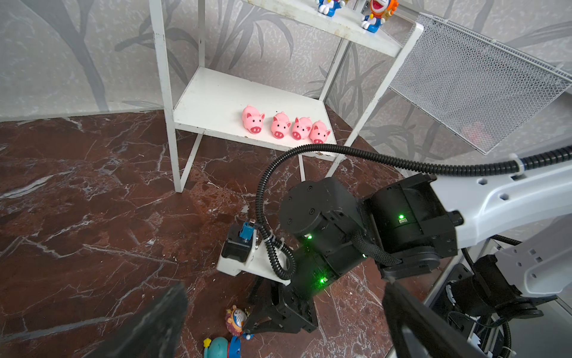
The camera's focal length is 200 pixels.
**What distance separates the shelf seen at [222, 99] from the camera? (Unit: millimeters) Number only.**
379

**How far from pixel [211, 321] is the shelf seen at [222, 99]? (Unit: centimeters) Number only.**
34.8

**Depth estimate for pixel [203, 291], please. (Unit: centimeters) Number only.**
31.9

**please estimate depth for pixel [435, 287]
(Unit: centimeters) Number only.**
43.7

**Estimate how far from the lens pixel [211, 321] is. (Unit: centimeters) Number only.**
29.9

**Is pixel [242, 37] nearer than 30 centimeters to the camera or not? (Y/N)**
N

